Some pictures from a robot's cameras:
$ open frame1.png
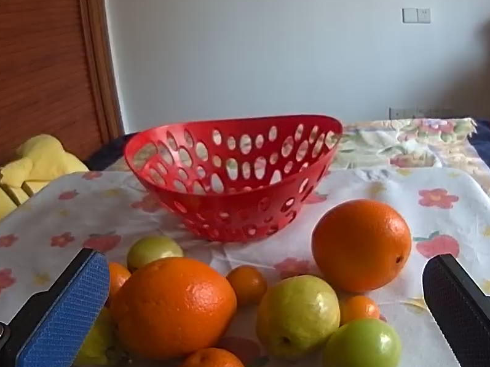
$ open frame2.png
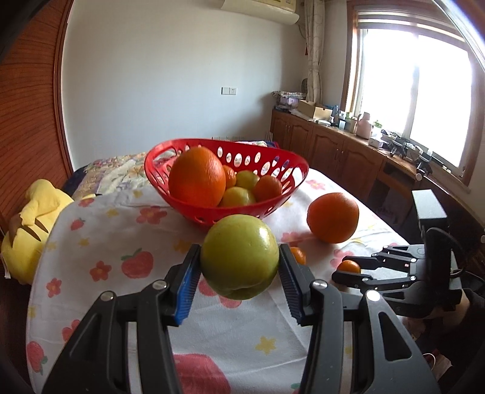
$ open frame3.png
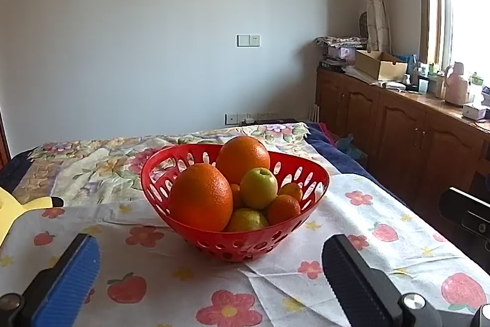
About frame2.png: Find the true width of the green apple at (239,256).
It's about 0.044 meters across.
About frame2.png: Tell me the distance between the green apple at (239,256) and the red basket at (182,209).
They're about 0.133 meters apart.
